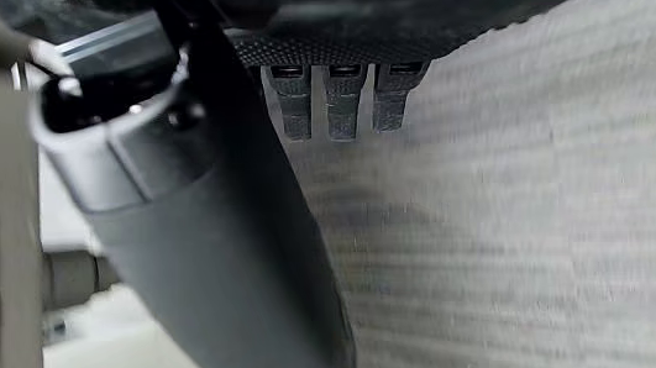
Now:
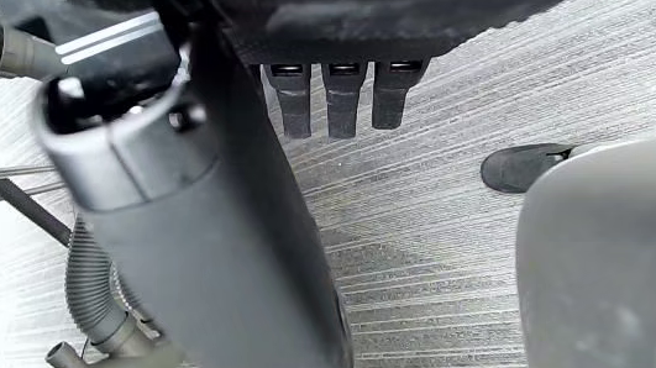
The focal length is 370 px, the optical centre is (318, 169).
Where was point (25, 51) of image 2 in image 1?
hidden
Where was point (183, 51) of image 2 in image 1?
on the gripper
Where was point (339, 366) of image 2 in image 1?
on the gripper
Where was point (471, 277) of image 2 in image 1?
[484, 243]
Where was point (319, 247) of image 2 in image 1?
on the gripper
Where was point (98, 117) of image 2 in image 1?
on the gripper
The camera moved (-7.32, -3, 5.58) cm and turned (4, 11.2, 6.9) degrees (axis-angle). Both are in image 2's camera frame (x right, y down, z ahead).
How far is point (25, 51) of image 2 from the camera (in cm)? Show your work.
Match in image 1: hidden, so can't triangulate
Estimated depth ≈ 38.6 cm
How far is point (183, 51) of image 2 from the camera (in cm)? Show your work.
Match in image 1: it moves with the camera, so can't triangulate
Estimated depth ≈ 5.1 cm
